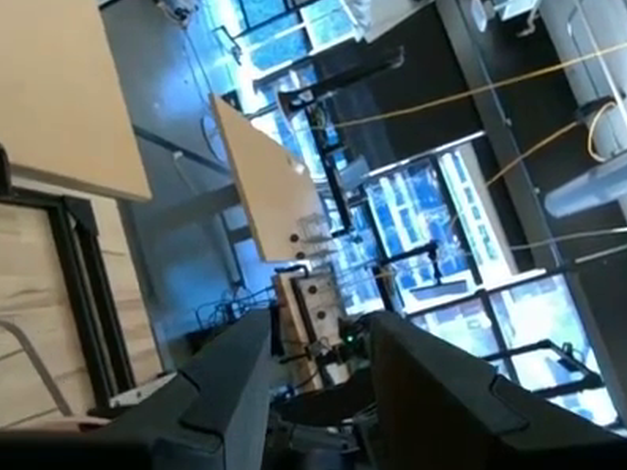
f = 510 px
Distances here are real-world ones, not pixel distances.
> Can you estimate how far pixel [575, 286] is from pixel [474, 204]? Roughly is fine.
1.0 metres
> Can you estimate how far pixel [251, 278] is from pixel [441, 221]? Roughly is fine.
1.6 metres
> Can you estimate how far pixel [244, 0] is from pixel [165, 37]? Roughly is fine.
1.0 metres
> how far past pixel [299, 297] is pixel [575, 286], depth-wise
Roughly is fine.
1.7 metres
> Please report the distance between the lens and pixel [474, 204]. Roughly is fine.
4.0 metres
> What is the depth value of pixel [165, 37]? Roughly is fine.
3.8 metres
> Depth of pixel [251, 278] from the viewer? Roughly is fine.
3.5 metres
> Give the depth of pixel [244, 0] relative to the camera. Roughly is fine.
4.5 metres
